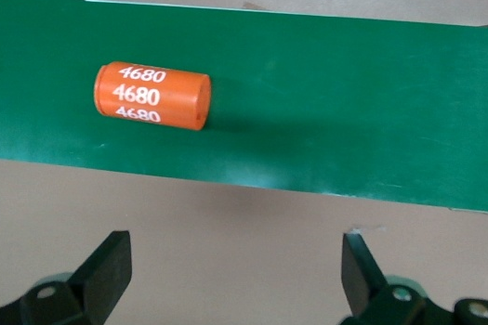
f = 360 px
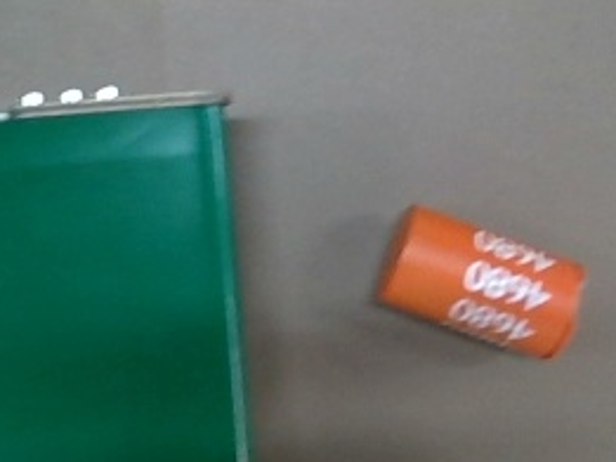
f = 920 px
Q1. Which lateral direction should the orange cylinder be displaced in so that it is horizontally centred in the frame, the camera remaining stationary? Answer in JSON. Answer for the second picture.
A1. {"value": "left"}

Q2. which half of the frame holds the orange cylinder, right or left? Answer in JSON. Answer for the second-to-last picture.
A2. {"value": "left"}

